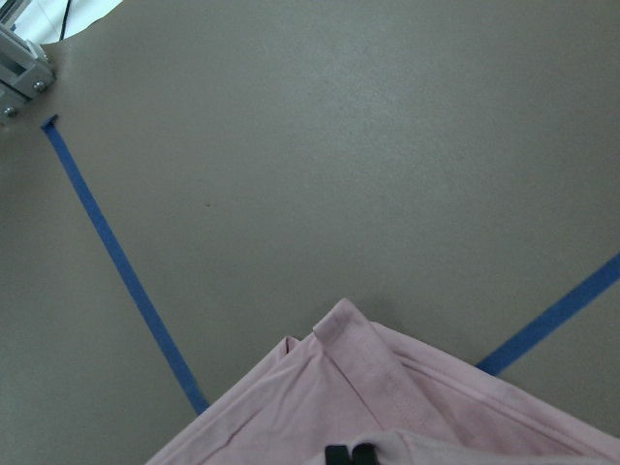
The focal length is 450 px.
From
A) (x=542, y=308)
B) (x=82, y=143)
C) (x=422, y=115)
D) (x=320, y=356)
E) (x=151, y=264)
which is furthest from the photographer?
(x=82, y=143)

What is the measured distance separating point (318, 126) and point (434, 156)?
0.08 m

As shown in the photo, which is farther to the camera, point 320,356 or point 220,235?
point 220,235

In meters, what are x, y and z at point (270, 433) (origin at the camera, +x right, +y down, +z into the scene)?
(-0.023, 0.115, 0.255)

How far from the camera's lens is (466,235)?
25.7 centimetres

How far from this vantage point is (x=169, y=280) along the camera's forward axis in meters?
0.30

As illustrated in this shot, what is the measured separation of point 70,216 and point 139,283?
8.7 cm

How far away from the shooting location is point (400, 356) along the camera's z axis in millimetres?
248

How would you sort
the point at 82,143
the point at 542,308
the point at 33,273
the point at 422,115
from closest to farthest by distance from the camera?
the point at 542,308, the point at 422,115, the point at 33,273, the point at 82,143

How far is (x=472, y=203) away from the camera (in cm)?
26.1

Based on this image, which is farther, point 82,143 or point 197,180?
point 82,143

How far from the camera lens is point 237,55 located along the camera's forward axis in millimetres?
339

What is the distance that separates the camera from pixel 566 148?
25.6cm

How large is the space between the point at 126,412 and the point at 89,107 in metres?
0.24

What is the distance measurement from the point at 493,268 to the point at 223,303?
0.16 m

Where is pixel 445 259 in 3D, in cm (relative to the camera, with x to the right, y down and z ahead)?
(7.7, 1.6, 25.6)

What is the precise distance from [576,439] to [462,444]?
0.176ft

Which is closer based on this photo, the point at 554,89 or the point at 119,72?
the point at 554,89

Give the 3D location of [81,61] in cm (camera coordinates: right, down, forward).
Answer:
(-19.6, -14.5, 38.2)

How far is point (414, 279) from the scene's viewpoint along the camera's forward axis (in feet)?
0.85

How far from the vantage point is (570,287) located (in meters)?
0.24

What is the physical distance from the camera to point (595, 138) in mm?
253

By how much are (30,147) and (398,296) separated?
0.32 metres
